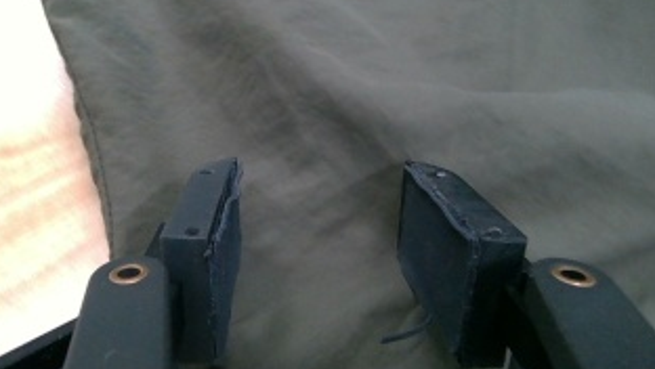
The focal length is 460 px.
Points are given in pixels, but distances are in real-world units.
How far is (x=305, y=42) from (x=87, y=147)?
67 millimetres

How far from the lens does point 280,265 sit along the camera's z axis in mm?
97

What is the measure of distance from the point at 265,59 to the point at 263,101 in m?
0.01

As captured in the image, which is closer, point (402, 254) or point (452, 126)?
point (402, 254)

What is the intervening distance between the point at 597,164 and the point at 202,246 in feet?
0.35

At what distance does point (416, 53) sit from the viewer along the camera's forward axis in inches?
5.84

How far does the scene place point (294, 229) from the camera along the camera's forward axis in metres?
0.10

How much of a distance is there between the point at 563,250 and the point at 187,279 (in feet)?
0.29

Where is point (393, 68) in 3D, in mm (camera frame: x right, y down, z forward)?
(20, -35, 139)

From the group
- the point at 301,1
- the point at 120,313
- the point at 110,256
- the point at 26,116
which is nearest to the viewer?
the point at 120,313

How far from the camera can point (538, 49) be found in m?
0.17

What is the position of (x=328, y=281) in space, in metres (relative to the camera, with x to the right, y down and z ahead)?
(0.000, 0.020, 0.097)

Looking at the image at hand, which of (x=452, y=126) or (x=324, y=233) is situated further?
(x=452, y=126)

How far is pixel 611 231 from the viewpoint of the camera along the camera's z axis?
0.12 meters

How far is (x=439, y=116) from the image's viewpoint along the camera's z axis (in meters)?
0.12

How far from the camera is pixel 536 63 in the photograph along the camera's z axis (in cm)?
16.4

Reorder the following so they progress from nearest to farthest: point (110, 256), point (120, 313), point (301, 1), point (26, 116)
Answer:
point (120, 313)
point (110, 256)
point (26, 116)
point (301, 1)

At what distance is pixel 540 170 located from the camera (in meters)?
0.12

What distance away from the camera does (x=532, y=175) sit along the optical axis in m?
0.12

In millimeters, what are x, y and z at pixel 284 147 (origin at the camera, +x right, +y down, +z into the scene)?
(-11, -9, 114)

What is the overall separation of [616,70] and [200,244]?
0.549 ft

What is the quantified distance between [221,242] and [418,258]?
0.04 meters
